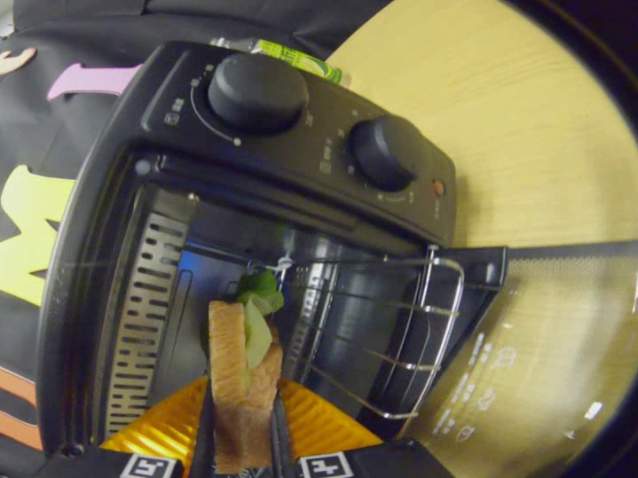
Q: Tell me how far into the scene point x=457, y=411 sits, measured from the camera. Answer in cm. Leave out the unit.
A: 11.7
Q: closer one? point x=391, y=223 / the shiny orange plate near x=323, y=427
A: shiny orange plate near x=323, y=427
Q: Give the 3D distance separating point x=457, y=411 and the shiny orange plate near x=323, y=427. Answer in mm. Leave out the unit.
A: 92
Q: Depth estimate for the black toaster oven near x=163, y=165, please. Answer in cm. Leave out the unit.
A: 7.0
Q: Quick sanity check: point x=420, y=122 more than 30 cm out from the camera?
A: No.
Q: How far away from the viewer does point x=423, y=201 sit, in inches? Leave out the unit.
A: 4.7
